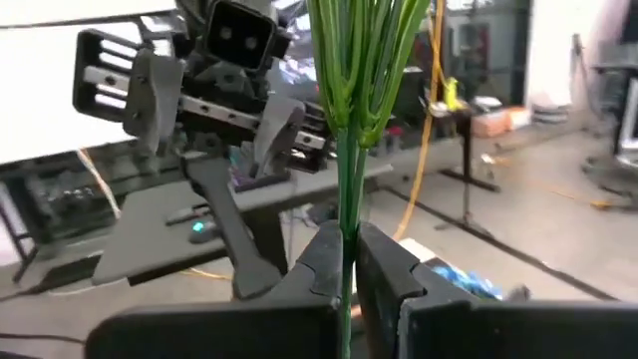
The surface at (227, 223) sits 0.49 m from the camera.
The direct distance between the surface at (76, 242) and the surface at (34, 101) works out to 1.29 m.
Going straight from the surface at (414, 98) to the surface at (227, 223) covers 2.11 m.
Out of the surface at (414, 98) and the surface at (277, 133), closest to the camera is the surface at (277, 133).
The distance of the surface at (277, 133) from the surface at (65, 323) is about 2.48 m.
In the depth comparison of the surface at (34, 101) and the surface at (65, 323), the closer one is the surface at (65, 323).
Of the surface at (76, 242) and the surface at (495, 234), the lower depth value goes to the surface at (495, 234).
